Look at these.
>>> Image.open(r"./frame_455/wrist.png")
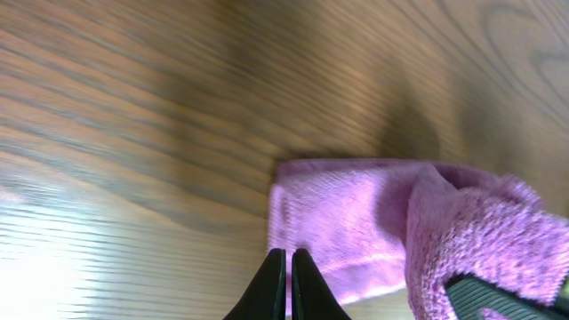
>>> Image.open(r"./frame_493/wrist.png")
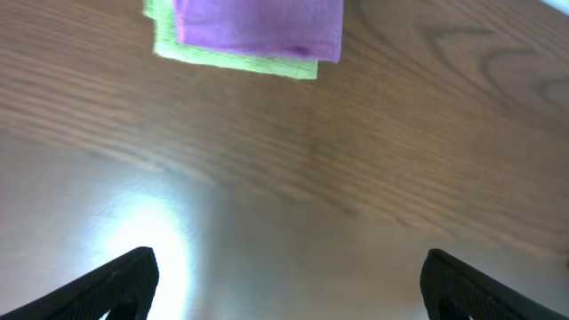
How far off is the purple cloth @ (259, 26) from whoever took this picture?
The purple cloth @ (259, 26) sits about 255 millimeters away.
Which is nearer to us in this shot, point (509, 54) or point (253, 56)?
Point (253, 56), by the look of it.
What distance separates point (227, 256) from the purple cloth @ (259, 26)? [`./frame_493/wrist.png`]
Roughly 255 millimeters in a straight line.
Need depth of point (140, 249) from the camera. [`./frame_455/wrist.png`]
Somewhere near 161 millimeters.
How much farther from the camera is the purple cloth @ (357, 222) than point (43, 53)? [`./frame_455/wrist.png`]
About 70 millimeters further away.
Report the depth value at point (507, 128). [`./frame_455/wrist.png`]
About 311 millimeters from the camera.
